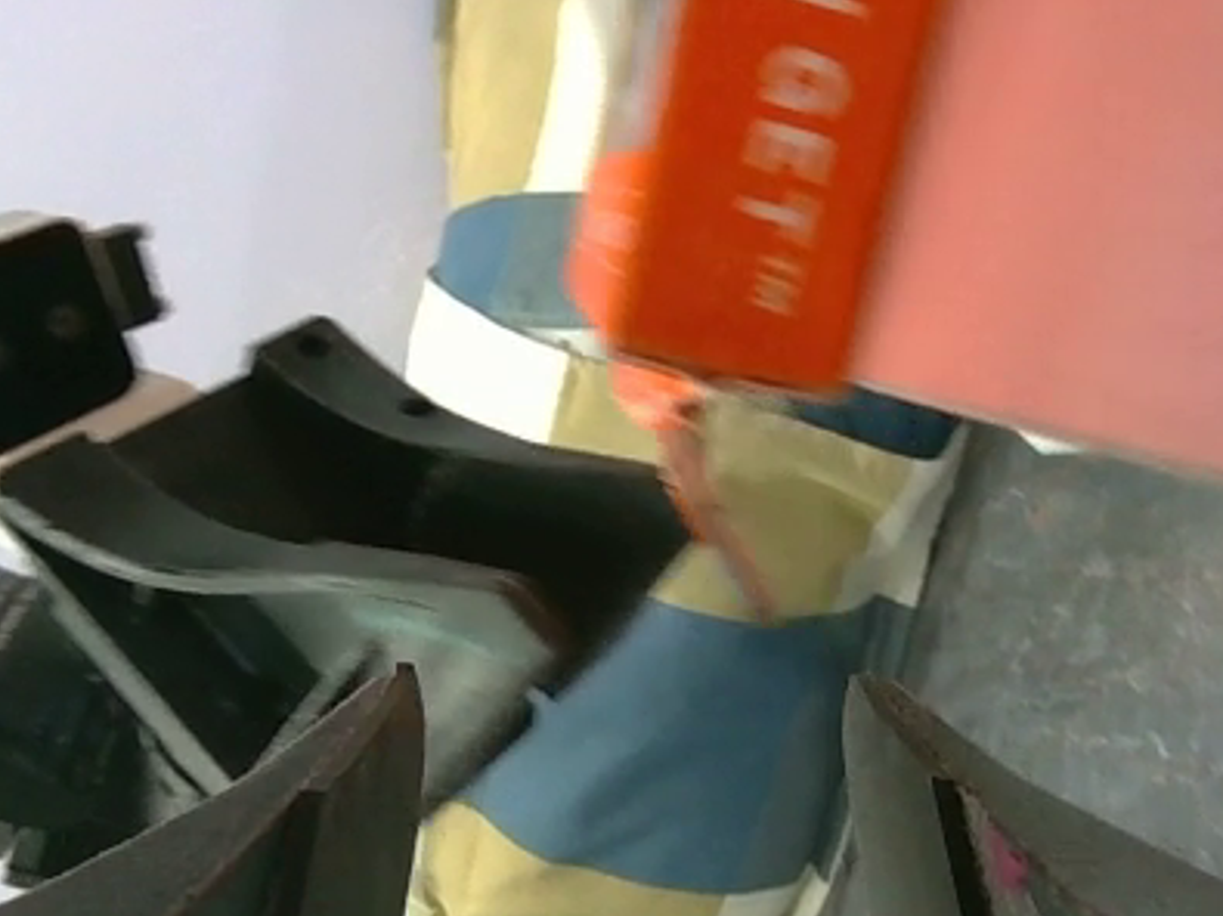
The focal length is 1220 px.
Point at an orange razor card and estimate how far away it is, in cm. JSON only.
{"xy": [797, 97], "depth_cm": 11.3}
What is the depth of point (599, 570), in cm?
21.5
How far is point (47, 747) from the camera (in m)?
0.287
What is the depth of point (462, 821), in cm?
67.3
